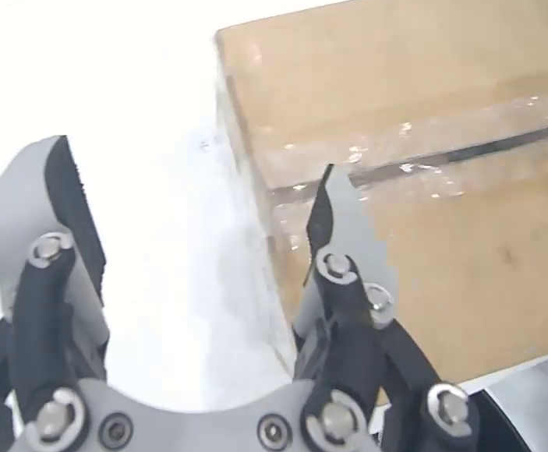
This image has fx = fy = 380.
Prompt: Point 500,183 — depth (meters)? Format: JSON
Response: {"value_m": 0.24}

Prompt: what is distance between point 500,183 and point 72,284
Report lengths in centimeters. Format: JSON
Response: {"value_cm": 24}

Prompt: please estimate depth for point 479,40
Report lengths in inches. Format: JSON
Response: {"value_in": 10}

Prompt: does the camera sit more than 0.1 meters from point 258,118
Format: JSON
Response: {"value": true}

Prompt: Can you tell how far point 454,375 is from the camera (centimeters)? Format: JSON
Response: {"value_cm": 23}

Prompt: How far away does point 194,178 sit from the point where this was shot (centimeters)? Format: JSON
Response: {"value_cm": 38}

